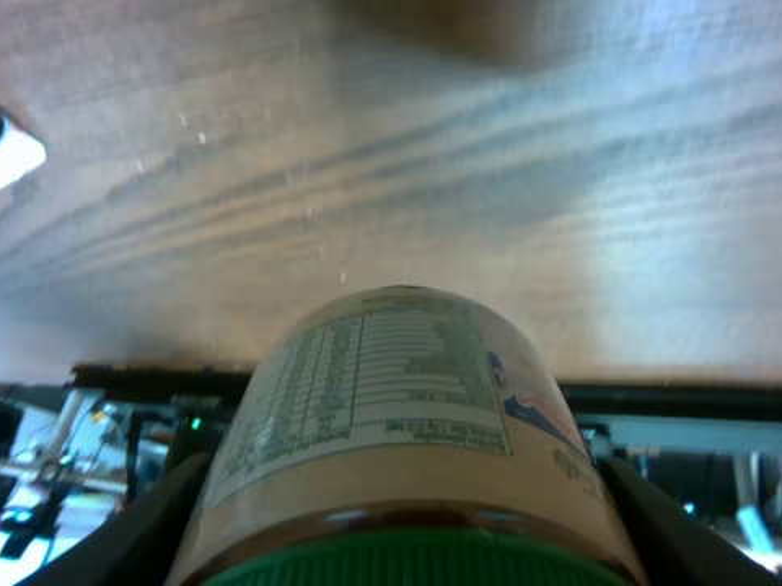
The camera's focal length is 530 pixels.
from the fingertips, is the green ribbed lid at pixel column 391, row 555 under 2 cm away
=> No
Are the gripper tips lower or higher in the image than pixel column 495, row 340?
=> Lower
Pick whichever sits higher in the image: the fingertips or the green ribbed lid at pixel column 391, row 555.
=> The fingertips
